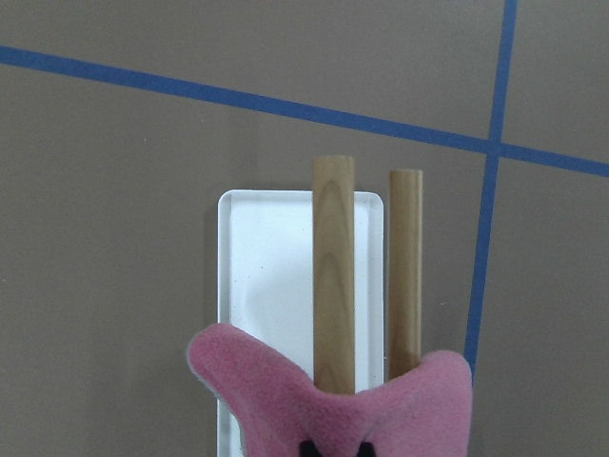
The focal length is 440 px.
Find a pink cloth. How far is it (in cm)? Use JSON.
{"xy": [415, 416], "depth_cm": 15.3}
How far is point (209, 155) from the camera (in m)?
0.273
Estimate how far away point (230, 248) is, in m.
0.274
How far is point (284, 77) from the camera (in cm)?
28.2
